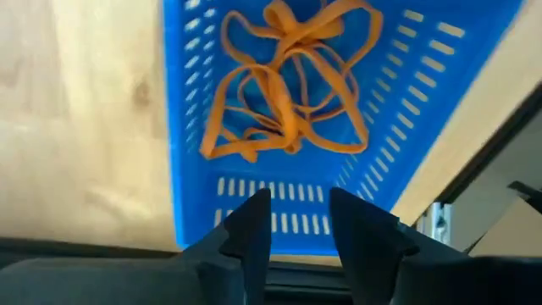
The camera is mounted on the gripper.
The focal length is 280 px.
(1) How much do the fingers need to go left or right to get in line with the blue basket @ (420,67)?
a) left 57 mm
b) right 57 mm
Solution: b)
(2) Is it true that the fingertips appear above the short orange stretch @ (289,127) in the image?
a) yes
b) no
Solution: b)
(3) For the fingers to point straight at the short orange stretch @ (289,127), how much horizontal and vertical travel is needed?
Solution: Left 2 mm, then up 19 mm
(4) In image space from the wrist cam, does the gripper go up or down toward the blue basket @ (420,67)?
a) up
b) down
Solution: a)
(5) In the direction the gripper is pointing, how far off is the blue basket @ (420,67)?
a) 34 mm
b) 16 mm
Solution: a)
